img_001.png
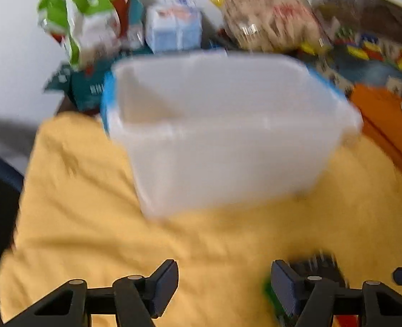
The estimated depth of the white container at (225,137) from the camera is 0.242 m.
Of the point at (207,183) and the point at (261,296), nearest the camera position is the point at (261,296).
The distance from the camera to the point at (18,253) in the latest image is 0.227 m.
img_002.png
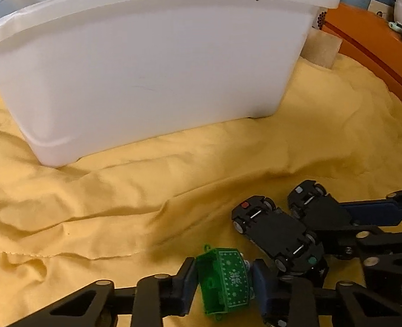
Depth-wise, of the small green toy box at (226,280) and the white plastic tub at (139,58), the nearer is the small green toy box.
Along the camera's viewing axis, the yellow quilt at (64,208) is 0.173 m out.
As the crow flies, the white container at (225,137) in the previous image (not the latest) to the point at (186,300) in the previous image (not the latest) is 0.159 m.
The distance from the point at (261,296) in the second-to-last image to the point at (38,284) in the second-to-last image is 0.228 m.
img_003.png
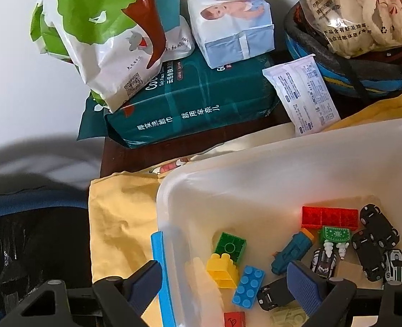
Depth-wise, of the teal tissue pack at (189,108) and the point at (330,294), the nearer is the point at (330,294).
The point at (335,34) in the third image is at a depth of 0.312 m.
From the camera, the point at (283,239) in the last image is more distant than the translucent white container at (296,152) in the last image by 0.087 m.
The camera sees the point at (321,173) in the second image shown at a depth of 0.211 m.
